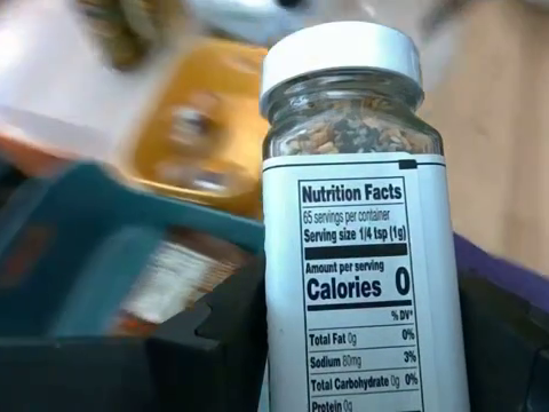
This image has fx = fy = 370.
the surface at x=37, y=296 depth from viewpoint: 28.1 centimetres
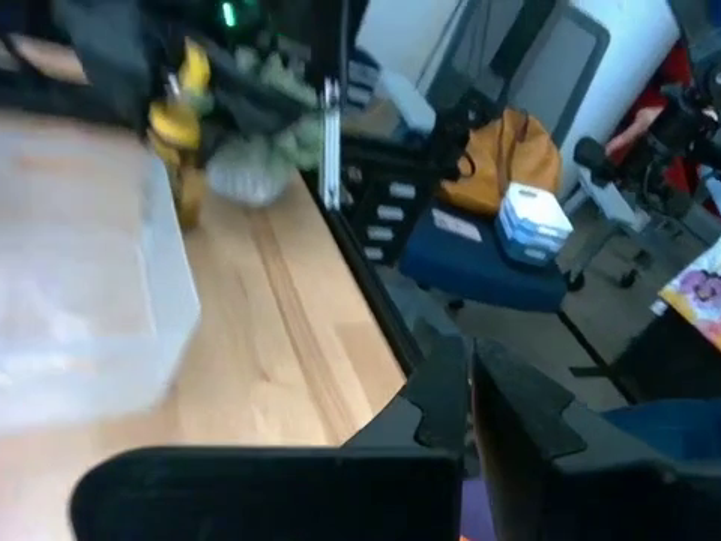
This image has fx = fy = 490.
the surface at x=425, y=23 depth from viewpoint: 274.4 centimetres
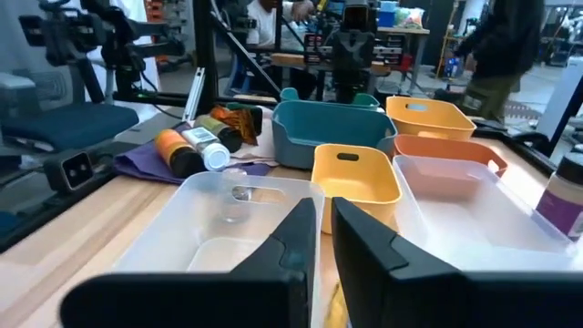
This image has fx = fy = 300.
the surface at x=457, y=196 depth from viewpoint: 42.4 centimetres
